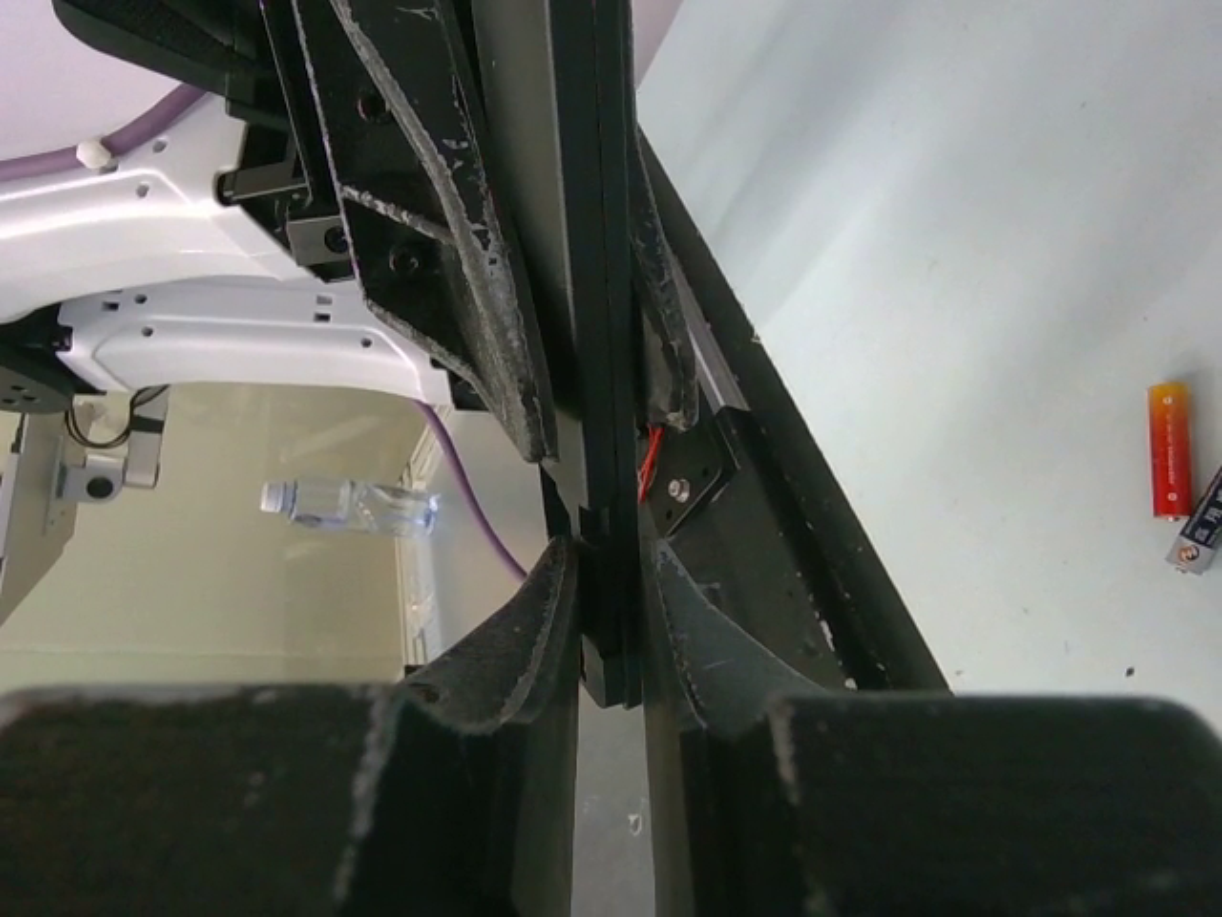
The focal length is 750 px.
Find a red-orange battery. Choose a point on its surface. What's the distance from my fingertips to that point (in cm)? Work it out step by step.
Where the fingertips would meet: at (613, 548), depth ≈ 14.9 cm
Red-orange battery: at (1169, 400), depth ≈ 23.4 cm
Forward = object depth − fingertip depth = 23.4 − 14.9 = 8.5 cm
Right of the fingertips ≈ 17.6 cm
Down from the fingertips ≈ -3.7 cm
Total distance = √(forward² + right² + down²) = √(8.5² + 17.6² + (-3.7)²) = 19.9 cm
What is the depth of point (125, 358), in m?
0.37
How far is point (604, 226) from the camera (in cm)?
9.6
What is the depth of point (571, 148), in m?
0.09
